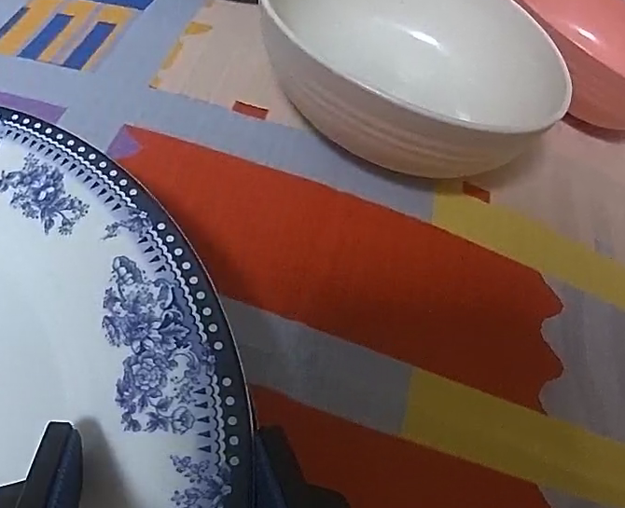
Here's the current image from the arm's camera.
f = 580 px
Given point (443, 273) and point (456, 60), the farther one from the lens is point (456, 60).
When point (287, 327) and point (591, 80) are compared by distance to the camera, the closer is point (287, 327).
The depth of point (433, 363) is 18.1cm.
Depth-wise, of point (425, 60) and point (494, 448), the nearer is point (494, 448).
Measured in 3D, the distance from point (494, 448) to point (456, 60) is 17.0cm.
